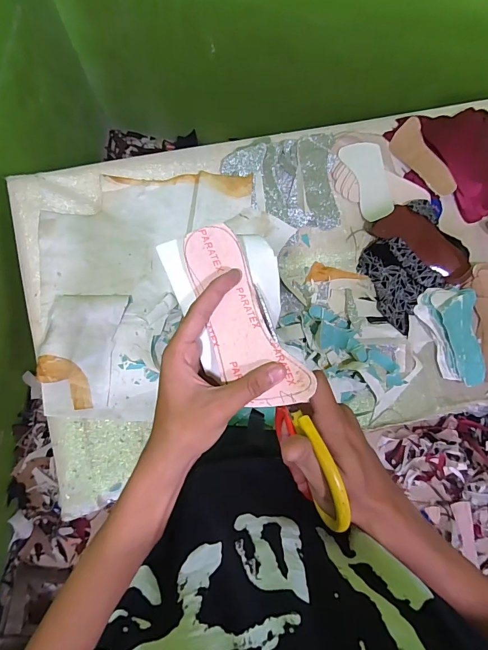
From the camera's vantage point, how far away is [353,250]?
71.7 cm

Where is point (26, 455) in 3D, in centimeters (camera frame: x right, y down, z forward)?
(-71.4, 43.0, 119.8)

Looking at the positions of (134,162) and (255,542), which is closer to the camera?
(255,542)

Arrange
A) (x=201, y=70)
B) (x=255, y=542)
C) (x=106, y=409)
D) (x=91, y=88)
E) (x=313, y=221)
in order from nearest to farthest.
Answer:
(x=255, y=542) → (x=106, y=409) → (x=313, y=221) → (x=201, y=70) → (x=91, y=88)

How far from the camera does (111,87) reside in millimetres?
1283

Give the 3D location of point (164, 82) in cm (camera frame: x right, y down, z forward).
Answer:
(-26.1, -79.2, 119.2)

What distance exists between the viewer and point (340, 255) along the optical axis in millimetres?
715

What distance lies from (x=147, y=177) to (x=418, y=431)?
135.8cm

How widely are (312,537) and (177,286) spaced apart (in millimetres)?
239

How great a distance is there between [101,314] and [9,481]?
35.82 inches

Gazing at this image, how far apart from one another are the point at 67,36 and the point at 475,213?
1.183 meters

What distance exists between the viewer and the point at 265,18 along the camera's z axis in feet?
3.076

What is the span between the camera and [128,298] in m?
0.661

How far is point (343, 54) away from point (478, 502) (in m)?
1.649

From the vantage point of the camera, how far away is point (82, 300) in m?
0.620

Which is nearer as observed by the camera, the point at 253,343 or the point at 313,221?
the point at 253,343

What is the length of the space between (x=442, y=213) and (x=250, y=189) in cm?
39.4

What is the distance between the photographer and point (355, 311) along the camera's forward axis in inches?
27.33

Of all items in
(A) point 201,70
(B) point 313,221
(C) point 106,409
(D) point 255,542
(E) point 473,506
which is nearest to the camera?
(D) point 255,542

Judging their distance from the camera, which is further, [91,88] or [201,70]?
[91,88]

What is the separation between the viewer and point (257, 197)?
2.233 feet

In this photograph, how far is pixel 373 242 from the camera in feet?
2.313

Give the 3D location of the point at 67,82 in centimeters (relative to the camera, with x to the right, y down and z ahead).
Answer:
(-52.7, -72.4, 108.7)
